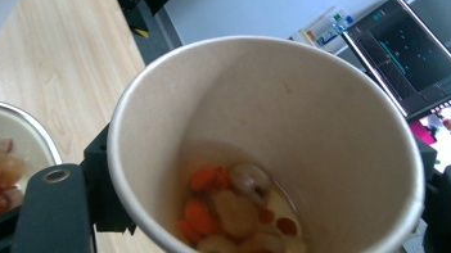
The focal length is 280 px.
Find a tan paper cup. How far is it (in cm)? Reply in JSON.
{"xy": [253, 99], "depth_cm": 11.1}
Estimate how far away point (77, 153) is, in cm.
33.1
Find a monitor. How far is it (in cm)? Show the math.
Position in the image: (410, 63)
Edges: (369, 14), (441, 99)
Size in the image = √((441 − 369)² + (99 − 14)²) = 111 px
Real size ≈ 58.7 cm
Distance = focal length × real size ÷ size in the image = 280 × 58.7 ÷ 111 = 148.1 cm
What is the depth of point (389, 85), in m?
1.529
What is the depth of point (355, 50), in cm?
163.8
